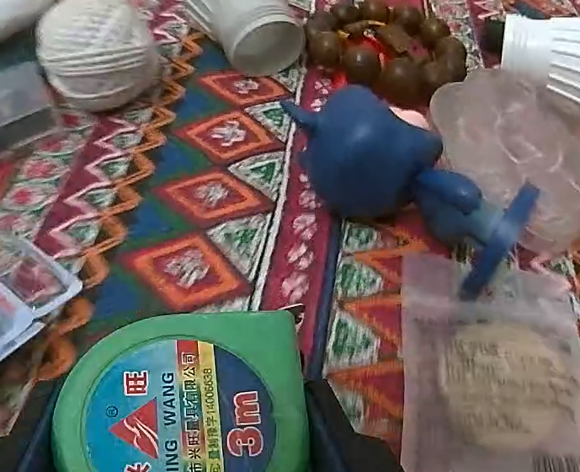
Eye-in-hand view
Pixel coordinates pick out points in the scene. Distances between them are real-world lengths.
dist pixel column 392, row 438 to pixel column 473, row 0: 327 millimetres
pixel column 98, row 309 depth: 193 millimetres
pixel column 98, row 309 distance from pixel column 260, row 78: 158 millimetres
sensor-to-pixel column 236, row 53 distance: 264 millimetres
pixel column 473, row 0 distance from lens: 354 millimetres
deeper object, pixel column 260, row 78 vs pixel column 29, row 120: Pixel column 260, row 78
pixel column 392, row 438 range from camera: 170 millimetres
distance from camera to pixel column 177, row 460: 90 millimetres
